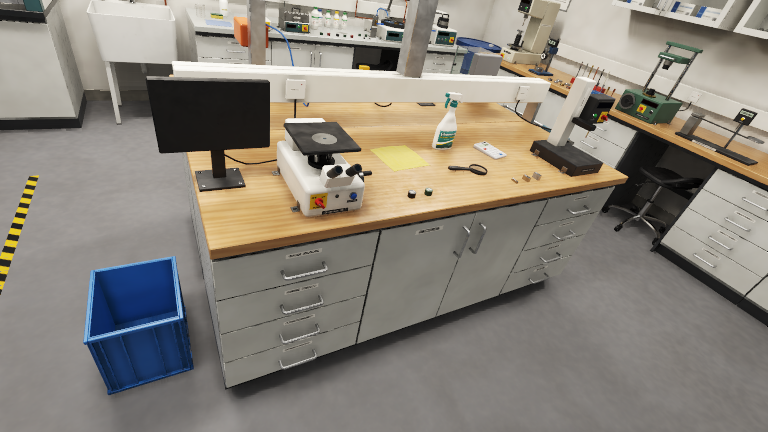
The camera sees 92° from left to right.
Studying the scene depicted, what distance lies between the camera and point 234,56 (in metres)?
3.16

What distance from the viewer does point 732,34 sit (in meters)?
2.90

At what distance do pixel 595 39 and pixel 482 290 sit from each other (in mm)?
3308

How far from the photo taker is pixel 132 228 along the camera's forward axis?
2.19 m

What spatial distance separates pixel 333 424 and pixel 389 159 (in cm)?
111.6

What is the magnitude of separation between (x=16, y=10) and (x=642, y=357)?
438.6cm

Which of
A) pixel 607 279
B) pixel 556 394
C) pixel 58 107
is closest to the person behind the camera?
pixel 556 394

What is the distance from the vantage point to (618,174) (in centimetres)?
192.7

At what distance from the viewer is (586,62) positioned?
152.01 inches

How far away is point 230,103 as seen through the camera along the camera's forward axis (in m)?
1.09

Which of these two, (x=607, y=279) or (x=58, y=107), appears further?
(x=58, y=107)

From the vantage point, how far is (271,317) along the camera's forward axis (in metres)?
1.30

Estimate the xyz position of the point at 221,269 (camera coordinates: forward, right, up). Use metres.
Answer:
(1.072, -0.471, -0.155)

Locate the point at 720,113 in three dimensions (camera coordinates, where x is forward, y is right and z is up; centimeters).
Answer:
(299.0, 271.9, 82.8)

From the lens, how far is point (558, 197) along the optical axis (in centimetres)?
176.3

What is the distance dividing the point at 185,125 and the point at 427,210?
80.9 cm

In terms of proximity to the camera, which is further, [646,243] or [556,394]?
[646,243]

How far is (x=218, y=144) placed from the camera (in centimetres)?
115.0

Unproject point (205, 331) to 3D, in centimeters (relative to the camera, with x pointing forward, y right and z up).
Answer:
(173.3, -83.6, -54.1)

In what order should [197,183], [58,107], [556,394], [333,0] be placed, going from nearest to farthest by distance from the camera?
1. [197,183]
2. [556,394]
3. [58,107]
4. [333,0]

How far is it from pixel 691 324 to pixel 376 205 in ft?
7.87

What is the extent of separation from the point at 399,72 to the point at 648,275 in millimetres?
2402

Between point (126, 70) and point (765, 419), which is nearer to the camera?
point (765, 419)
